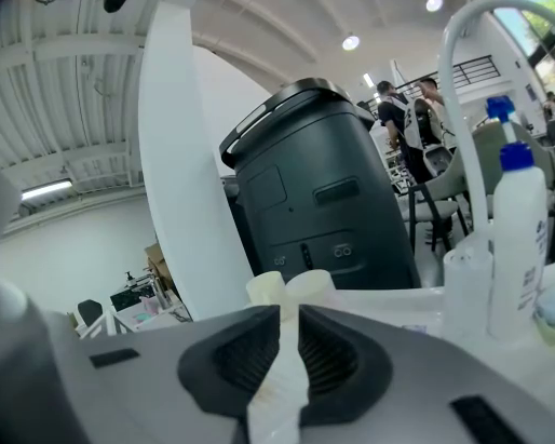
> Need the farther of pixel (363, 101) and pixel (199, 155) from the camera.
pixel (363, 101)
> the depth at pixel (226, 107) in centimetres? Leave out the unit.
171.4
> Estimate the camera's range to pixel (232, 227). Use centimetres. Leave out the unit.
58.4
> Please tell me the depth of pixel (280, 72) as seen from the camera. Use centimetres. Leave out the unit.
425.6
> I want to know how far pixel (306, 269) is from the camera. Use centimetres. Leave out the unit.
50.8
